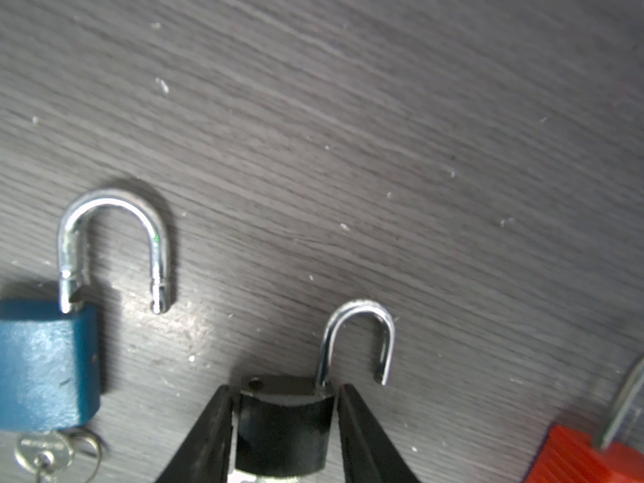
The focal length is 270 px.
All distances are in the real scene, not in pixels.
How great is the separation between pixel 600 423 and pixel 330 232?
0.13m

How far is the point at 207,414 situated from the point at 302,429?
0.03m

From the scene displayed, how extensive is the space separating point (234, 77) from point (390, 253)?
2.83 inches

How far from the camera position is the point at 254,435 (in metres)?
0.08

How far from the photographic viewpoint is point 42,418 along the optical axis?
72 mm

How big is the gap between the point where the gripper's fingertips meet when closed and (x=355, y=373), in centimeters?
2.7

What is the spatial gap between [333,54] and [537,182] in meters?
0.08

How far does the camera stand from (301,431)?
0.08 meters

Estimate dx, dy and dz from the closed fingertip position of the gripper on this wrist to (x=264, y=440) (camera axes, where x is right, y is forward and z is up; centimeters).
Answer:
(-0.5, -1.1, -0.6)

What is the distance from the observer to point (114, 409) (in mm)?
88

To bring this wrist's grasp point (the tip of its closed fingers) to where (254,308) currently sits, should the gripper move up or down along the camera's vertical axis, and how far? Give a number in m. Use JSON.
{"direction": "up", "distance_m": 0.030}

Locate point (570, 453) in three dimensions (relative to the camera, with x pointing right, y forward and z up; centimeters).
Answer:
(8.8, 10.9, -7.1)

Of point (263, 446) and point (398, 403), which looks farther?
point (398, 403)

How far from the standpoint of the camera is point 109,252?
0.08 metres

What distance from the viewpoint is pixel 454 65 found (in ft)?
0.29

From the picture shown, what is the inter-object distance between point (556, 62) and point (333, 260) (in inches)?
3.48

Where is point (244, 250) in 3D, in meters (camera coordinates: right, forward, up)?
(-0.026, 0.087, -0.003)

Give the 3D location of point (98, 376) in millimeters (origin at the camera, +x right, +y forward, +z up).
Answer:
(-76, 82, -43)

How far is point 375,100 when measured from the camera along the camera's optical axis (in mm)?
87

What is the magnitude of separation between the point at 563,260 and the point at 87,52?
0.541ft

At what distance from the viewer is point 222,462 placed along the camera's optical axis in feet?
0.19

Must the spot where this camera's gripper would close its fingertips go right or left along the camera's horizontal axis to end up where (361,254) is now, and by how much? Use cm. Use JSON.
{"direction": "right", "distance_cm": 2.6}

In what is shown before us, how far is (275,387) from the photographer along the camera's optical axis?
8.9 cm

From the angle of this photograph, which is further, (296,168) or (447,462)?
(447,462)

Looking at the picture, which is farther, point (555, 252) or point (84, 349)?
point (555, 252)
